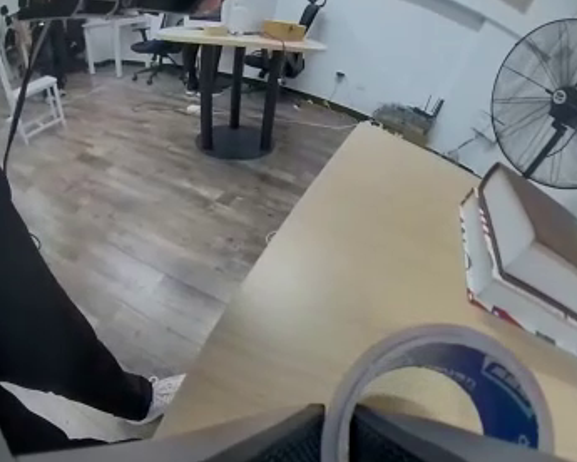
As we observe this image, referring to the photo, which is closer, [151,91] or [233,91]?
[233,91]

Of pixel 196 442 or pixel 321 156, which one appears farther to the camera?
pixel 321 156

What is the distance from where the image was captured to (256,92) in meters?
2.606

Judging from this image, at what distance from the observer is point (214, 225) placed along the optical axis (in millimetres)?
1239

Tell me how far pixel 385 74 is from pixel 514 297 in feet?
8.891

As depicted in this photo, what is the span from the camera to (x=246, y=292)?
6.51 inches

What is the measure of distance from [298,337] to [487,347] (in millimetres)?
106

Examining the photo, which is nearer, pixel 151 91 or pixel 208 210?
pixel 208 210

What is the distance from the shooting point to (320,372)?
131 mm

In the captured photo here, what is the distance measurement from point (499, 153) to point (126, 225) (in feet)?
10.072

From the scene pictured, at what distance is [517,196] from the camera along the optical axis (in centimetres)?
18.2

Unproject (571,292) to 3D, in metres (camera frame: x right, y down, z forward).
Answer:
(0.249, 0.042, 0.135)

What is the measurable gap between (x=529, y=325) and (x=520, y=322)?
1.2 centimetres

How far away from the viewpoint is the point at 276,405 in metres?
0.115

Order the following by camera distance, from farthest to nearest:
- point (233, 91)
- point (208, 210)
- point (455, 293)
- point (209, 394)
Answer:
1. point (233, 91)
2. point (208, 210)
3. point (455, 293)
4. point (209, 394)

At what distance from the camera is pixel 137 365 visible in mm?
742

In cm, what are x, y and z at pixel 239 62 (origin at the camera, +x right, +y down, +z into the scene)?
(-35.7, -114.9, 165.0)

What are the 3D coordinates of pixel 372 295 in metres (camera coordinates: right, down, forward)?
(0.062, 0.047, 0.176)

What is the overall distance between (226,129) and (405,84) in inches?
67.27

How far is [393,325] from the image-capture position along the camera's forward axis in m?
0.158

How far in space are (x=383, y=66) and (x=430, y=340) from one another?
9.189 ft

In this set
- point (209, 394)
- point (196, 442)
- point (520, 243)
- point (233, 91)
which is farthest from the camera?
point (233, 91)

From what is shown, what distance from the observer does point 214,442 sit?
61mm
